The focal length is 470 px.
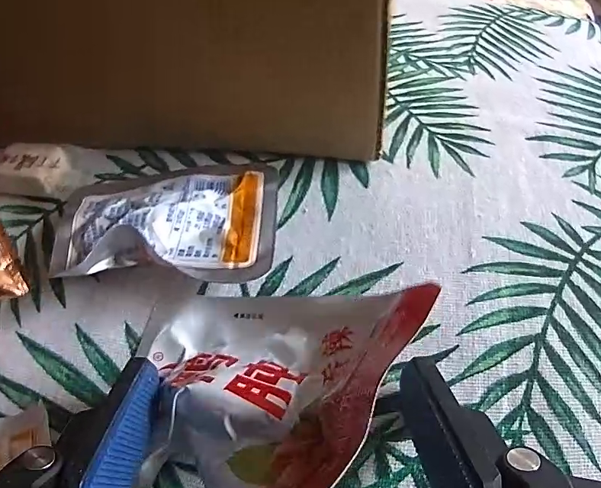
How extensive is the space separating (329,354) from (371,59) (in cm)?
9.5

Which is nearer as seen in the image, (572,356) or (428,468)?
(428,468)

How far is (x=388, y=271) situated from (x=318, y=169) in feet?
0.179

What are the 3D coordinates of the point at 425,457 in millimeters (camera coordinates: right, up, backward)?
(28, -46, -92)

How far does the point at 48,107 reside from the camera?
18.4 cm

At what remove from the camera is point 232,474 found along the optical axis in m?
0.100

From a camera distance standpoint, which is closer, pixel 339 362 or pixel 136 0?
pixel 339 362

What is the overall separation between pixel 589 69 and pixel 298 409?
261mm

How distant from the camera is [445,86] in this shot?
0.219 meters

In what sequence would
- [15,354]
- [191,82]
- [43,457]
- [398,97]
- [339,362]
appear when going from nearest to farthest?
[43,457] → [339,362] → [15,354] → [191,82] → [398,97]

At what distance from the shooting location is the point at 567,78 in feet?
0.739

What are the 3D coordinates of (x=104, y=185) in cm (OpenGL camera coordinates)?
(-8.2, 2.5, -18.4)

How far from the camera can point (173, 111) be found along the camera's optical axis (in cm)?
17.8

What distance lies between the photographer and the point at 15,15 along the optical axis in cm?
14.4

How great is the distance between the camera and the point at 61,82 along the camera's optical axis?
0.562 ft

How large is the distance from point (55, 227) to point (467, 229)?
159mm

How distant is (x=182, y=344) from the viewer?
5.06 inches

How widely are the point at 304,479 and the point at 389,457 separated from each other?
2.7 centimetres

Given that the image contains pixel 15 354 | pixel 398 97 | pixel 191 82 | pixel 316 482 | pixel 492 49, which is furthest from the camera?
pixel 492 49

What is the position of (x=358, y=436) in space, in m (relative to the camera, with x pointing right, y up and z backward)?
(0.013, -0.042, -0.096)

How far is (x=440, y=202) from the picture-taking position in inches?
6.62

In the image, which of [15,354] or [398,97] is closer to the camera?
[15,354]

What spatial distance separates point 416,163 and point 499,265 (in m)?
0.056
